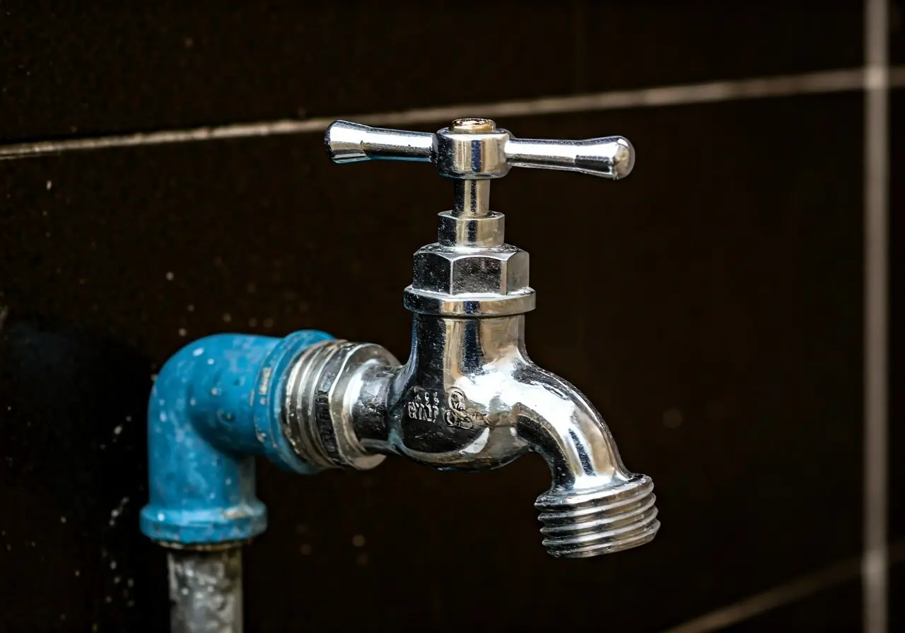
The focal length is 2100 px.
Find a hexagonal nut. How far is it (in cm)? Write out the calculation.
Pixel: (471, 270)
Edges: (414, 270), (527, 270)
Size in pixels = 527 − 414 = 113 px
Real size ≈ 2.5 cm
Distance from the camera = focal length × real size ÷ size in pixels = 2100 × 2.5 ÷ 113 = 46.5 cm
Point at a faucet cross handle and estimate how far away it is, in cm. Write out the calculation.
Pixel: (479, 151)
Edges: (324, 140), (633, 159)
Size in pixels = √((633 − 324)² + (159 − 140)²) = 310 px
Real size ≈ 6.7 cm
Distance from the camera = focal length × real size ÷ size in pixels = 2100 × 6.7 ÷ 310 = 45.4 cm
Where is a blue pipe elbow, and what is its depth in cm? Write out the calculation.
Pixel: (218, 436)
Edges: (178, 543), (252, 338)
Size in pixels = √((252 − 178)² + (543 − 338)²) = 218 px
Real size ≈ 5.2 cm
Distance from the camera = focal length × real size ÷ size in pixels = 2100 × 5.2 ÷ 218 = 50.1 cm
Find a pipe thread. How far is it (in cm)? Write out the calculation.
Pixel: (598, 518)
Edges: (540, 529), (656, 509)
Size in pixels = √((656 − 540)² + (529 − 509)²) = 118 px
Real size ≈ 2.5 cm
Distance from the camera = focal length × real size ÷ size in pixels = 2100 × 2.5 ÷ 118 = 44.5 cm
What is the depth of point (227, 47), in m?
0.538
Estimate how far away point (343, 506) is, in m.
0.592
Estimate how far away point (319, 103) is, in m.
0.566
